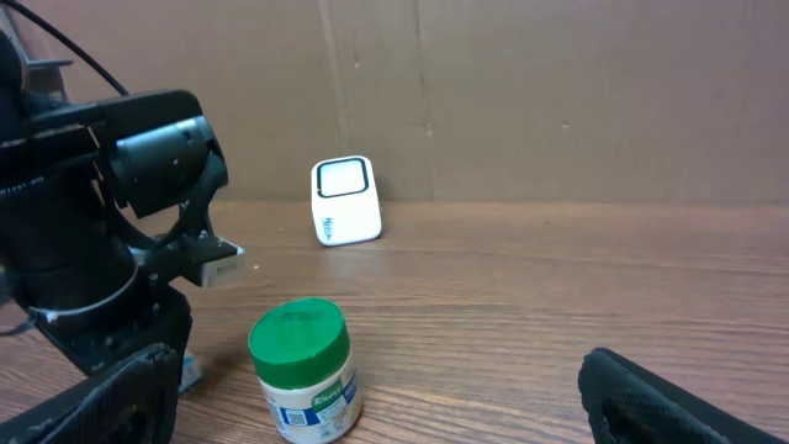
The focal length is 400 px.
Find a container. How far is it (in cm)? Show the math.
Position in the image: (300, 339)
Edge pixels: (262, 385), (353, 360)
Apparent span = √((353 - 262)² + (385 - 360)²) = 94 px
True span ≈ 6.0 cm
Distance from the camera = focal length × true span / apparent span = 400 × 6.0 / 94 = 25.5 cm
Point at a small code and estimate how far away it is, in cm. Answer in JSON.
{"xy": [297, 419], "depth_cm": 25.9}
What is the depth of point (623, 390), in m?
0.08
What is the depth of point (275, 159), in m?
0.72
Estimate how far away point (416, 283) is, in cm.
45.1
